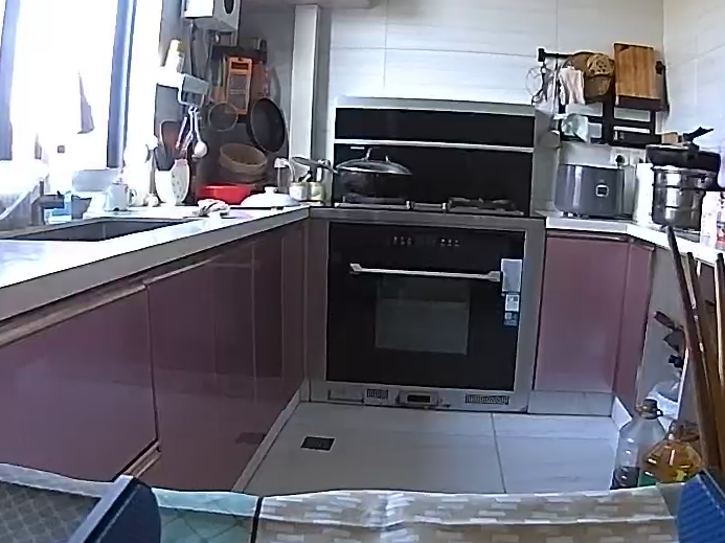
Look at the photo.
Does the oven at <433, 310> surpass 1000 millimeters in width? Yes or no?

no

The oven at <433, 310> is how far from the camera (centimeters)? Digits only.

252.3

